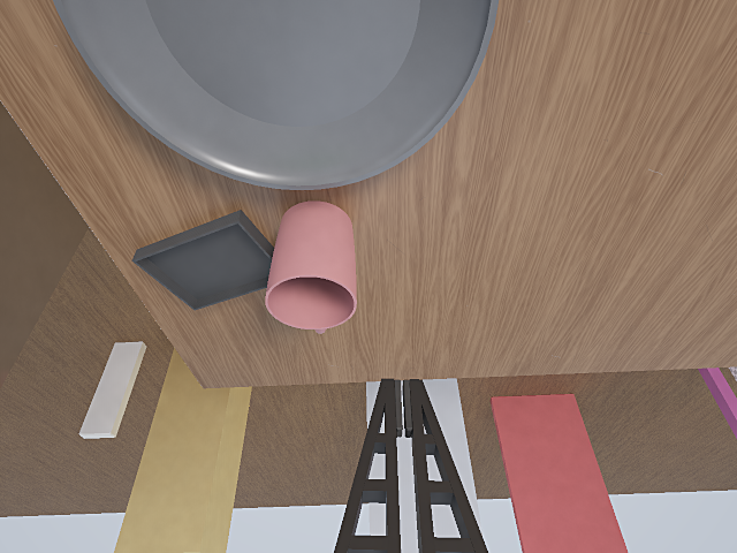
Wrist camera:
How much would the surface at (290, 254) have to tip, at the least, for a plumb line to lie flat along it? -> 1 degree
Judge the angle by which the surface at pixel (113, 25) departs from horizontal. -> 26 degrees
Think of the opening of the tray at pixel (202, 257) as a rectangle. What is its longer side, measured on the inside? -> 11.2 centimetres
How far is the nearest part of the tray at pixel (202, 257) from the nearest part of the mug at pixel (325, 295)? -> 1.5 centimetres
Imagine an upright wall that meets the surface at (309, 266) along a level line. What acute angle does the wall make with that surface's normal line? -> 90 degrees
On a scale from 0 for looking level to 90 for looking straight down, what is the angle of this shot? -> 40 degrees
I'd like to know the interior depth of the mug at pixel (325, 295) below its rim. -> 8.1 centimetres
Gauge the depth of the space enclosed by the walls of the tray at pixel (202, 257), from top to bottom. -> 1.2 centimetres
